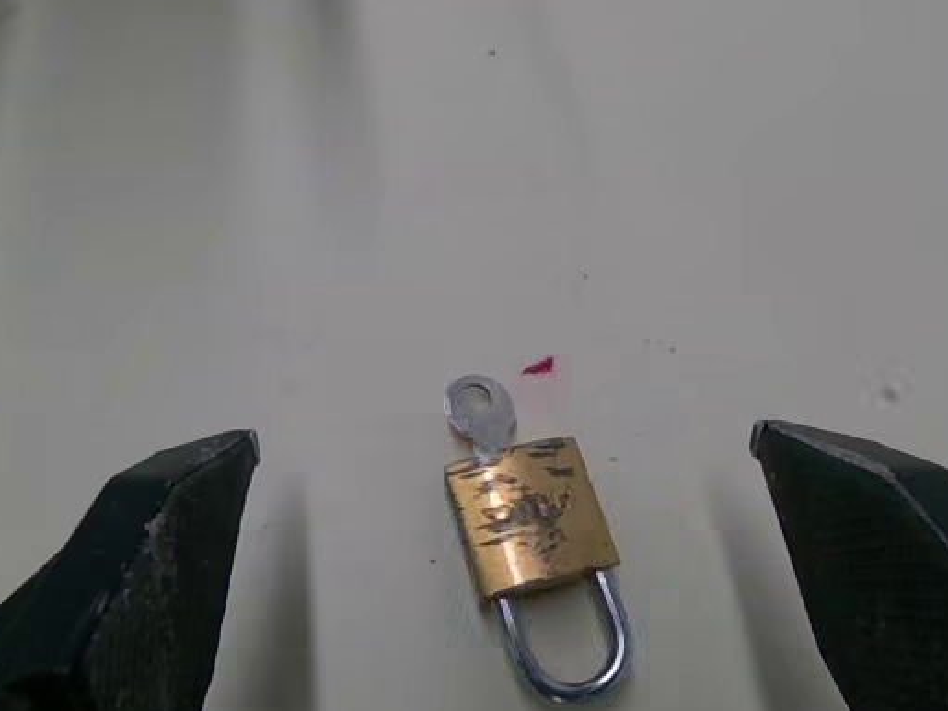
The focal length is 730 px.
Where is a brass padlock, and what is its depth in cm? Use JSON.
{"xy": [531, 522], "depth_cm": 11.3}
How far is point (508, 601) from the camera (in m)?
0.112
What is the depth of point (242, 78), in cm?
16.5
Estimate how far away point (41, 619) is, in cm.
5.9
